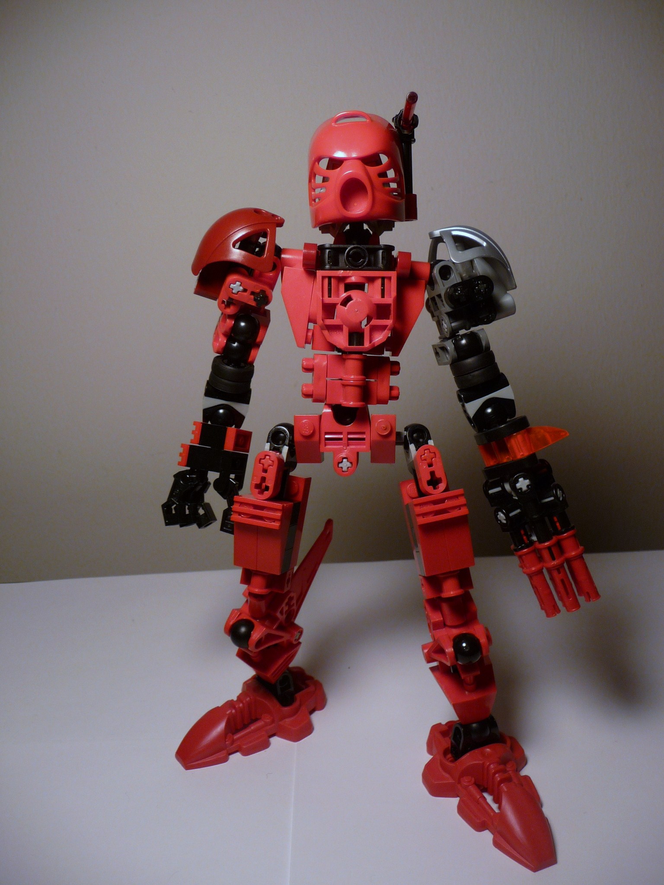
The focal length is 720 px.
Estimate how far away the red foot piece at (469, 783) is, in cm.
22.6
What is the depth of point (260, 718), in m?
0.26
